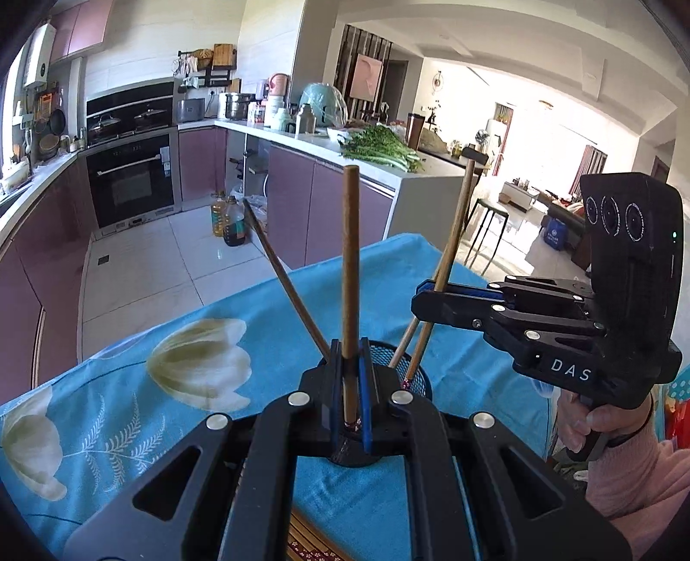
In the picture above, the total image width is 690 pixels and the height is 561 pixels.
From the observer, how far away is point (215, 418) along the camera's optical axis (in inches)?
2.65

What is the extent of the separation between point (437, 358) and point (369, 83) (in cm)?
398.9

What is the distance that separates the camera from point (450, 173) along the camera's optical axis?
0.964 metres

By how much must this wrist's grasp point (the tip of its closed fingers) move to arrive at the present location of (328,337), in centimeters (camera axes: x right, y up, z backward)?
(-2.5, -4.1, -21.0)

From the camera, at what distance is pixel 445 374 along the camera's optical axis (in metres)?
0.320

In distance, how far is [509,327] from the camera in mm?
110

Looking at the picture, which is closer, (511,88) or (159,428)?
(159,428)

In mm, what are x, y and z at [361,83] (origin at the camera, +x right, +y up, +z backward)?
(186, 2733, -2996)

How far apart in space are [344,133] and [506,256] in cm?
250.9

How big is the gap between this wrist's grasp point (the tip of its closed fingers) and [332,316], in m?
0.241

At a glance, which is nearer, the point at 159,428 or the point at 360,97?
the point at 159,428

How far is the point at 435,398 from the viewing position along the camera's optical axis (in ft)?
0.947

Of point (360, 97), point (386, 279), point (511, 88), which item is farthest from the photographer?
point (511, 88)

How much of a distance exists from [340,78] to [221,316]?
369.0 cm

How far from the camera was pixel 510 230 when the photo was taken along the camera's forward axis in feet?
10.915

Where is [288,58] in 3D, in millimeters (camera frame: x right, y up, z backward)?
(-407, 1513, -1328)

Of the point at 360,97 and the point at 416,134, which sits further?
the point at 360,97

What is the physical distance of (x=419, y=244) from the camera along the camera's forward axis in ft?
1.867

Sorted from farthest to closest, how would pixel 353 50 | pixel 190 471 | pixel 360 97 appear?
1. pixel 360 97
2. pixel 353 50
3. pixel 190 471

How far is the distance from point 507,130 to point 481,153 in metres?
3.517

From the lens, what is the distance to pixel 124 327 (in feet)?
3.420

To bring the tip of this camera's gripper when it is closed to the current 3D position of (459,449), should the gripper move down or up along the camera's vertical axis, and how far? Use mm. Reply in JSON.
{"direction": "down", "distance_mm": 19}

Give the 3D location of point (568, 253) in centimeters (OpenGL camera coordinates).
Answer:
(320.4, 36.1, -286.4)

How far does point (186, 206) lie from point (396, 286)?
2.325m

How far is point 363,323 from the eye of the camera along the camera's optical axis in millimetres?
370

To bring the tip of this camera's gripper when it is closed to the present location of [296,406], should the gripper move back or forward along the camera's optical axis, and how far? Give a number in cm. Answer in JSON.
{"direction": "back", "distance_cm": 5.4}

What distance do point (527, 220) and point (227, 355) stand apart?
4.959 m
